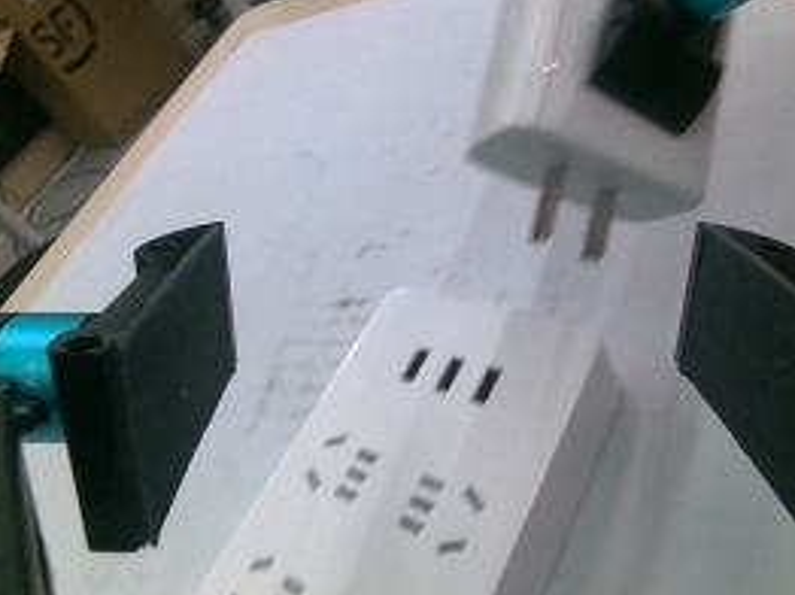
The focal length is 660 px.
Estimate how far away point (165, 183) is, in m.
0.472
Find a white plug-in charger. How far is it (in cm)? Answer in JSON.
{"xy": [559, 138], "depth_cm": 17.2}
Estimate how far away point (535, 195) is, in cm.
29.6
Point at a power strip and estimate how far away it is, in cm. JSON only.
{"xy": [408, 523], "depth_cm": 18.4}
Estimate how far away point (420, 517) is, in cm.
18.4
